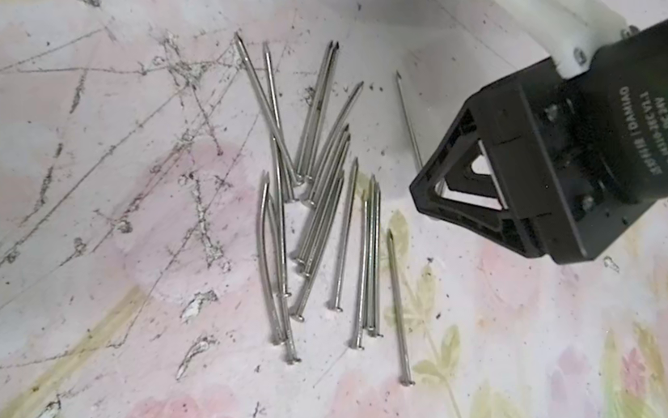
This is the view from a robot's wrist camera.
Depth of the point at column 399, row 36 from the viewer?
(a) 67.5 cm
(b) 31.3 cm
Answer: b
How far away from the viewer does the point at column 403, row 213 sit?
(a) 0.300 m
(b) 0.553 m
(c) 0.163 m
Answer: a
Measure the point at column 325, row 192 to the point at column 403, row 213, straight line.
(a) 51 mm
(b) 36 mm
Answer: a
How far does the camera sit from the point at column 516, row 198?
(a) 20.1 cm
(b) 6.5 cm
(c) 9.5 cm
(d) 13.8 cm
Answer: a
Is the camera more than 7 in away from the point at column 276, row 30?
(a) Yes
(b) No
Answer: a
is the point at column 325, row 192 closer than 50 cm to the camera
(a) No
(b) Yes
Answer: b
